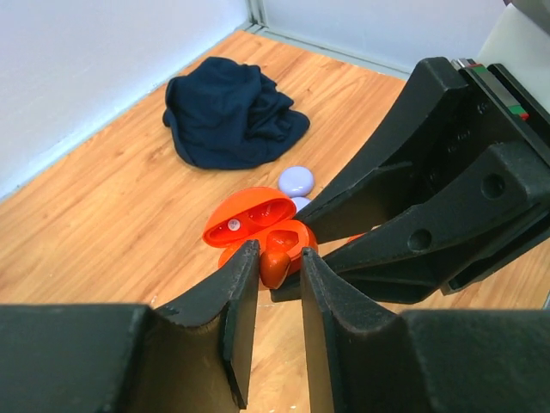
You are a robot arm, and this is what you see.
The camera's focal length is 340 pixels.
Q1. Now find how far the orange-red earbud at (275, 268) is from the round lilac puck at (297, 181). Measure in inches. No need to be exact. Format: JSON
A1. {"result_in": 12}

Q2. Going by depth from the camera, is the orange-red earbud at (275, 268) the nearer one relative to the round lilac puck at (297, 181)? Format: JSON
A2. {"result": true}

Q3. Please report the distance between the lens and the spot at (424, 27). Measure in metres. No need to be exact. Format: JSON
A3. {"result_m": 0.59}

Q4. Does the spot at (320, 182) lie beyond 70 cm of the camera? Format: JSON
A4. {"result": false}

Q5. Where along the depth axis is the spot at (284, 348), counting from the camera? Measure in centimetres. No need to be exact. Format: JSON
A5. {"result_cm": 36}

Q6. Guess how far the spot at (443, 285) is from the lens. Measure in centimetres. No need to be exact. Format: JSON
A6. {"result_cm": 16}

